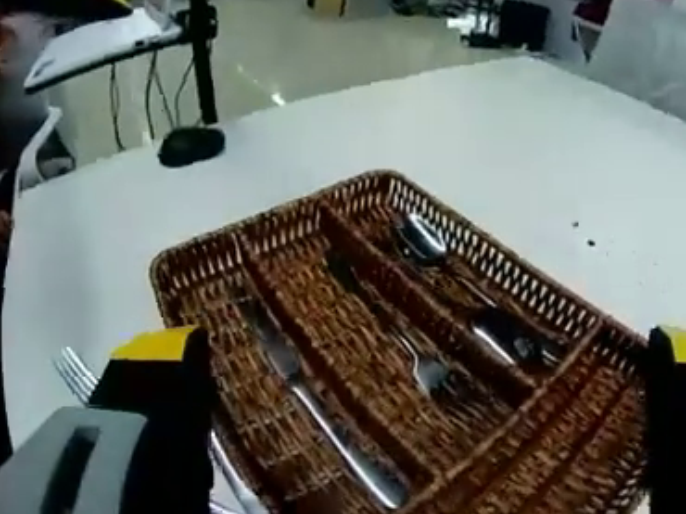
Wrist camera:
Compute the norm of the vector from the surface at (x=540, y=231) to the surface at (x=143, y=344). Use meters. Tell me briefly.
Measured point to point, the surface at (x=540, y=231) and the surface at (x=143, y=344) are 0.393 m apart.

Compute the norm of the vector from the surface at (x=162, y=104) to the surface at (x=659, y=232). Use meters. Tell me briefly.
Measured point to point, the surface at (x=162, y=104) and the surface at (x=659, y=232) are 2.971 m apart.

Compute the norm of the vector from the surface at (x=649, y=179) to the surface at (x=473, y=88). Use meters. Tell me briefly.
Measured point to point, the surface at (x=649, y=179) and the surface at (x=473, y=88) are 0.394 m apart.

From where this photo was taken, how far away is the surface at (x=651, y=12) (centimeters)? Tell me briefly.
The camera sees the surface at (x=651, y=12) at a depth of 60.5 cm.

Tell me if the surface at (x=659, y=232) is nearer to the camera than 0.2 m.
No.

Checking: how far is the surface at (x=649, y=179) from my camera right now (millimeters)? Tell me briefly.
The surface at (x=649, y=179) has a depth from the camera of 442 mm.

